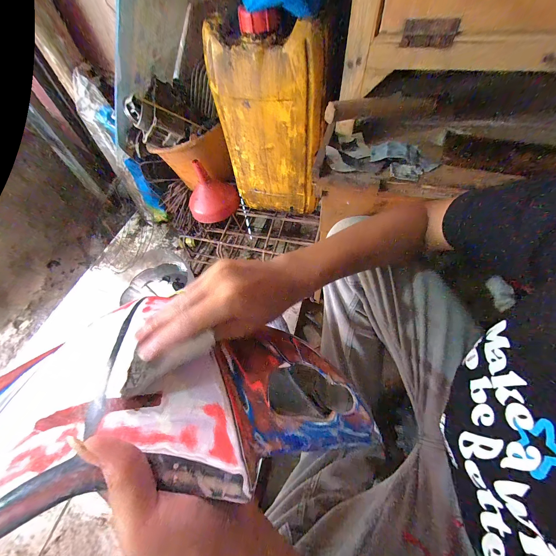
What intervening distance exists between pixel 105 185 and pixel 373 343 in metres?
1.202

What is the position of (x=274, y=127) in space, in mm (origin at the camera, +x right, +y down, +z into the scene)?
(-6, -298, 479)

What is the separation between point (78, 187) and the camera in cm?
99.4

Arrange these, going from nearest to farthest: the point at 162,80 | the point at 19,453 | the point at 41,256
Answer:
the point at 19,453 → the point at 162,80 → the point at 41,256

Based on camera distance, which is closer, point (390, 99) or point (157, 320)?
point (157, 320)

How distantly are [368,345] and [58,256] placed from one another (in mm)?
1275

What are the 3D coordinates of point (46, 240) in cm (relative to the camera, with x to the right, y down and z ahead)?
(-96.3, -15.5, 100.7)

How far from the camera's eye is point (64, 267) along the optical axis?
1.050 meters

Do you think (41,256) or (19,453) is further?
(41,256)

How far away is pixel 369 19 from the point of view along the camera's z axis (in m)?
0.363

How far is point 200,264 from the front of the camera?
845mm

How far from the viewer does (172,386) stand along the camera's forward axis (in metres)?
0.190

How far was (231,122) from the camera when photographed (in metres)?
0.498

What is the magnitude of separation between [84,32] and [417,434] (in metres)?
1.231

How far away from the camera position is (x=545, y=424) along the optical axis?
0.659ft

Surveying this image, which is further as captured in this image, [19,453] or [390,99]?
[390,99]

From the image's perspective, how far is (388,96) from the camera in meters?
0.364

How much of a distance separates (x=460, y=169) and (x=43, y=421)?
53.9 cm

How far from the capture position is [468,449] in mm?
247

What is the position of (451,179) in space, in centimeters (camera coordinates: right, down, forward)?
(25.3, -14.4, 35.2)

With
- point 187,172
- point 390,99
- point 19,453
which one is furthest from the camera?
point 187,172

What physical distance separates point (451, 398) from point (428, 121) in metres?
0.436

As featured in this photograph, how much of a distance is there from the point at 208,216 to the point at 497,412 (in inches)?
27.22
